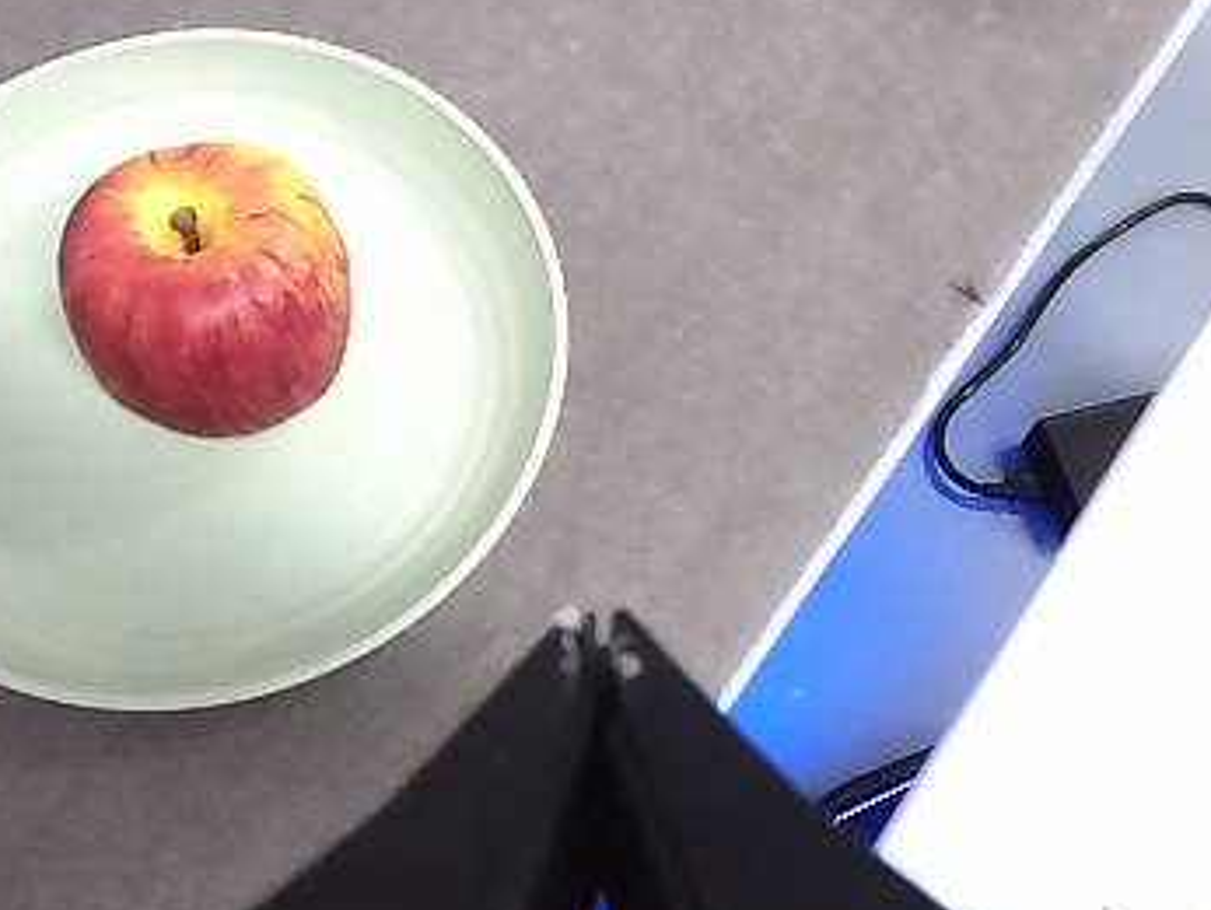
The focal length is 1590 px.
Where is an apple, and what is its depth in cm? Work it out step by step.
Pixel: (204, 288)
Edges: (61, 290), (351, 290)
Apparent span = 351 − 61 = 290 px
Real span ≈ 7.3 cm
Depth = focal length × real span / apparent span = 1590 × 7.3 / 290 = 40.0 cm
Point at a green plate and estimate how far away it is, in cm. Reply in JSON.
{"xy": [15, 516], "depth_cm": 42.6}
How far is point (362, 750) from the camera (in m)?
0.404
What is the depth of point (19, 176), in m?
0.462
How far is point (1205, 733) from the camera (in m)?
0.408
